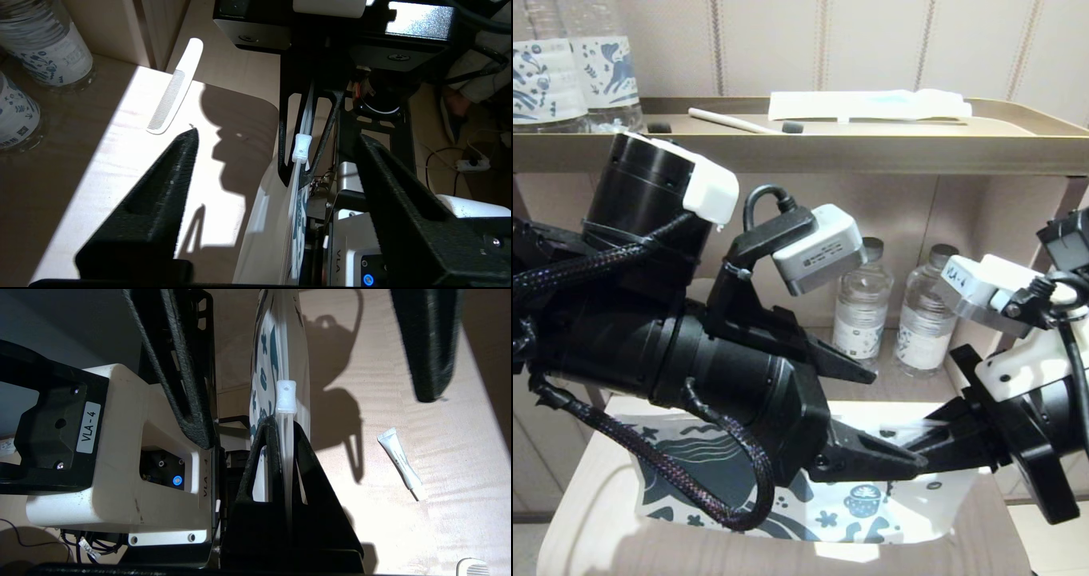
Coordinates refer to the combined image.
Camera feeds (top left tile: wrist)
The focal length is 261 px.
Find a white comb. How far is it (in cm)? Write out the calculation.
Position in the image: (173, 90)
Edge pixels: (169, 83), (187, 92)
Apparent size = √((187 − 169)² + (92 − 83)²) = 20 px
Physical size ≈ 2.8 cm
Depth = focal length × physical size ÷ apparent size = 261 × 2.8 ÷ 20 = 36.5 cm
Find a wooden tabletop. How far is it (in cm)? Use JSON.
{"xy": [99, 167], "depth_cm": 29.3}
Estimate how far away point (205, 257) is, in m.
0.278
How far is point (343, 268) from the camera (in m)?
0.371
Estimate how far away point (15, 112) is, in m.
0.244
